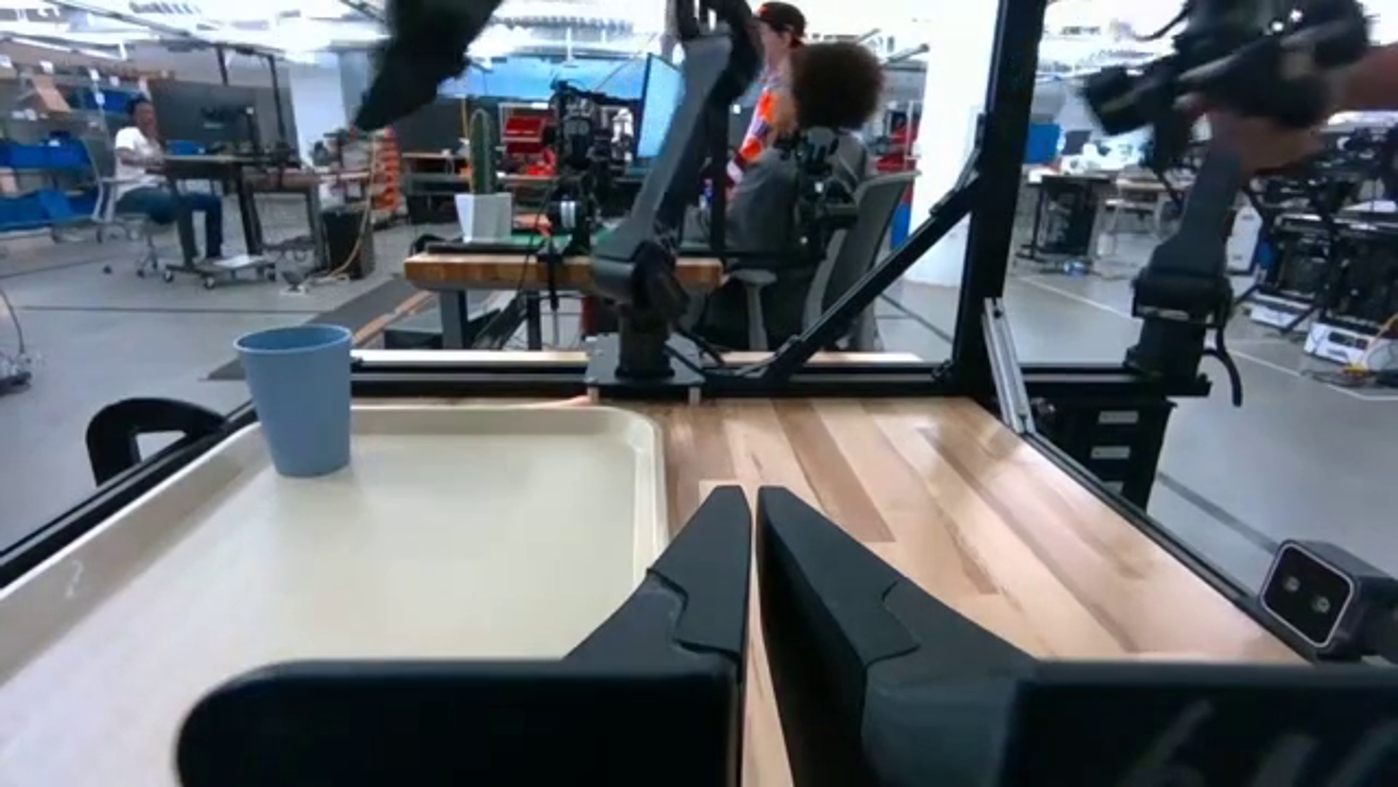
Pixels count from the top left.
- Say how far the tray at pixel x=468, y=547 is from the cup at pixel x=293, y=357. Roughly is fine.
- 20 centimetres.
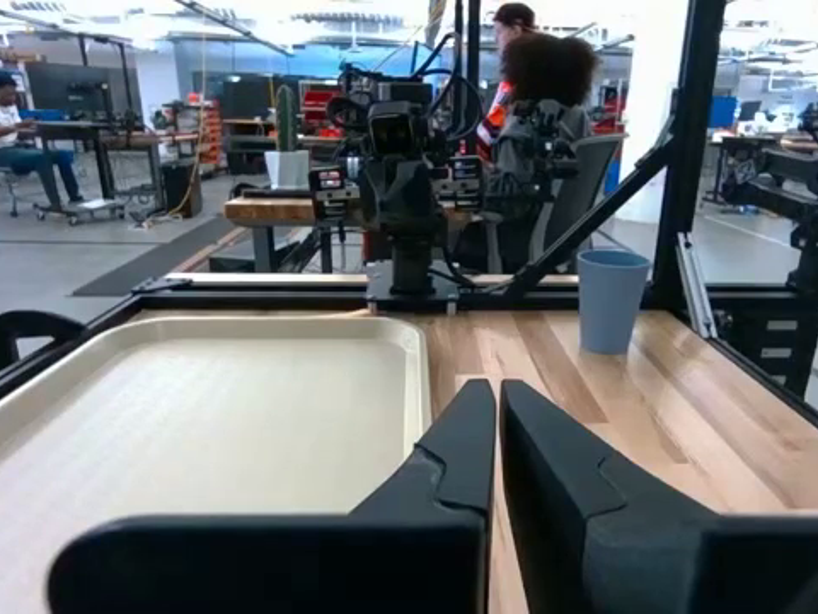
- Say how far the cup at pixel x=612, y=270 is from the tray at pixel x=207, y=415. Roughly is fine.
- 43 centimetres.
